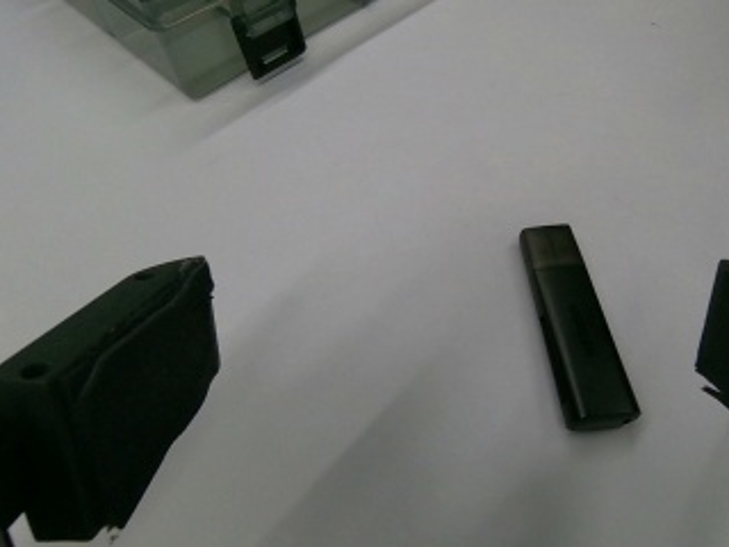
| object width the stick | 1.8 cm |
| the stick long side | 6.2 cm |
| estimated depth of the stick | 13.4 cm |
